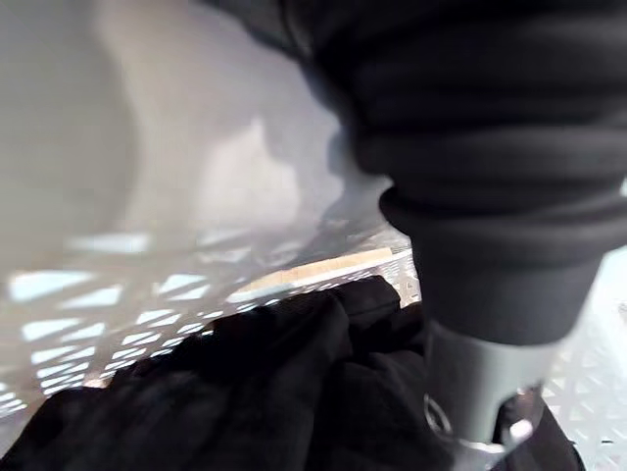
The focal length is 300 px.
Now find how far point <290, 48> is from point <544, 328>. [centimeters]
I get 7.3cm.
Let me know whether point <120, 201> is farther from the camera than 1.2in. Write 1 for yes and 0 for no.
1
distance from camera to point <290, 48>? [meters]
It's about 0.047m away.
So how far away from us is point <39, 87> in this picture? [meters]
Around 0.038m.
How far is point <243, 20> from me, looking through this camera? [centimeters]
Point <243, 20> sits about 4.0cm away.
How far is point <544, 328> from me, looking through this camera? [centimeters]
6.2cm.
